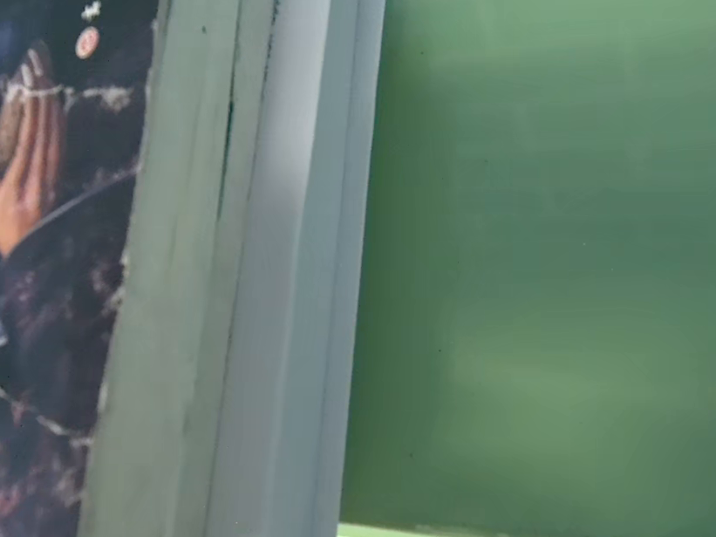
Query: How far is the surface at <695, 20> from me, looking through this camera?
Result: approximately 0.156 m
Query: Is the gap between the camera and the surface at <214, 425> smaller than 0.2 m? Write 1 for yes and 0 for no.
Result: 1
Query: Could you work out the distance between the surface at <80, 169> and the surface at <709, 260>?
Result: approximately 0.124 m
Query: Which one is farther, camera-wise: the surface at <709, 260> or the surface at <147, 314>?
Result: the surface at <709, 260>
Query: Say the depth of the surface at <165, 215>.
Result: approximately 0.094 m
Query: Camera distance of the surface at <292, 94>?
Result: approximately 0.128 m
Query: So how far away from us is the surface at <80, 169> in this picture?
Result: approximately 0.097 m
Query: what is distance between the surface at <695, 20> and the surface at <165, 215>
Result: approximately 0.138 m
